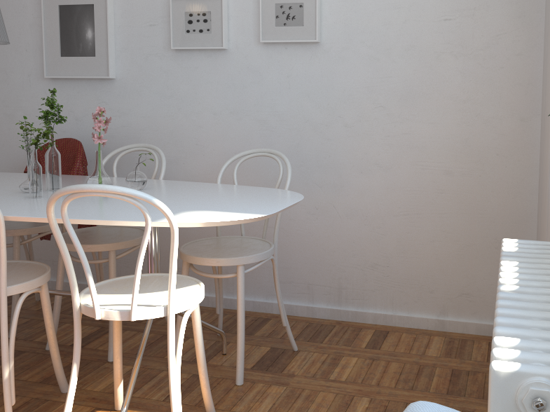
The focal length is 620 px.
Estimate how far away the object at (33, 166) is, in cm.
236.1
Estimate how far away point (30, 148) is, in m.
2.44
